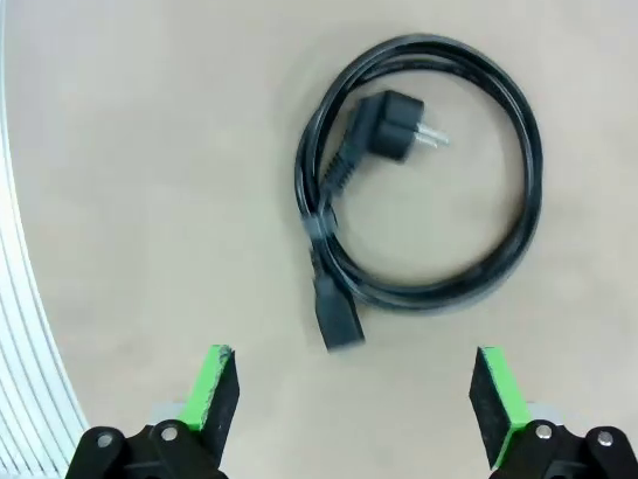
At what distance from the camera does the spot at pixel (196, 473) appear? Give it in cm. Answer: 7.8 centimetres
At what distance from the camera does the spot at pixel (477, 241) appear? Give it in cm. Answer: 24.3 centimetres
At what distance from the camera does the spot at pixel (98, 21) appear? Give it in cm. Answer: 22.5 centimetres
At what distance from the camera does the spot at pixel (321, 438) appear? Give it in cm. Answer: 26.3 centimetres
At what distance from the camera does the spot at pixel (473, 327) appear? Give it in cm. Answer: 25.1 centimetres
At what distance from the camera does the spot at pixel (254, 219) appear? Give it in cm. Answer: 24.3 centimetres
